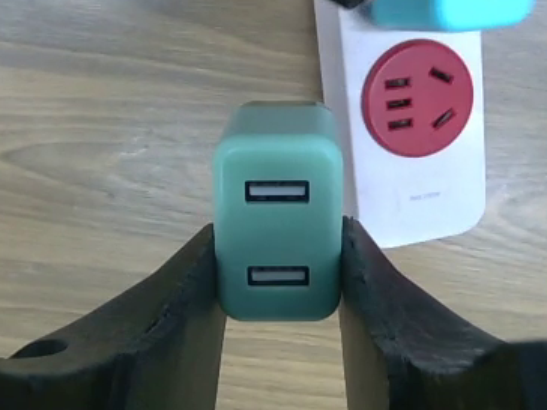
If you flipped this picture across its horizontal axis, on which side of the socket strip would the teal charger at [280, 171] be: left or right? left
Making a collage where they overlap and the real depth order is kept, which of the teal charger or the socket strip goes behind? the socket strip
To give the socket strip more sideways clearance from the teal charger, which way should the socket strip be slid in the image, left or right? right
